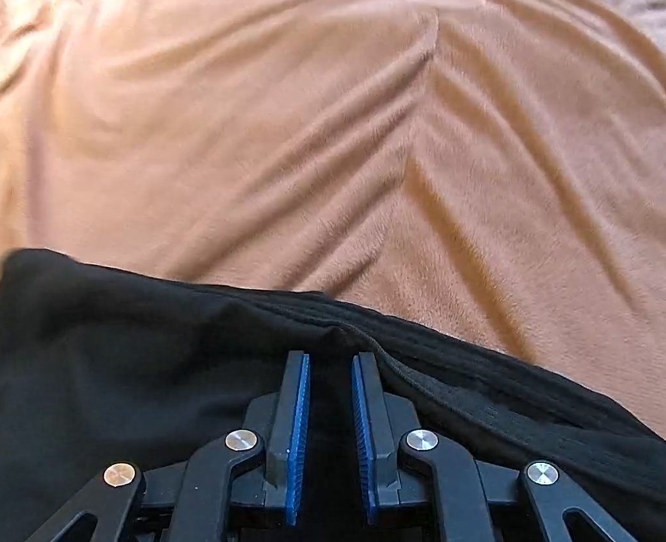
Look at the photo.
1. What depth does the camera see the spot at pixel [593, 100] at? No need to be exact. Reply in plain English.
Somewhere near 19 cm.
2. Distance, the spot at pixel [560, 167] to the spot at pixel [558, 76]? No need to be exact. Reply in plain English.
Just about 8 cm.
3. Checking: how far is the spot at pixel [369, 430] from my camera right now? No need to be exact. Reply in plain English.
The depth is 8 cm.
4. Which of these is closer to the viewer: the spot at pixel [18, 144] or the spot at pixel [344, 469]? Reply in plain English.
It's the spot at pixel [344, 469].
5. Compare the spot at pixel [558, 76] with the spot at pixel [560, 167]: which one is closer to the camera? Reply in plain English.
That's the spot at pixel [560, 167].
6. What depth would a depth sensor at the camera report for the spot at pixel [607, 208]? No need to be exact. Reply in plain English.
Looks like 16 cm.
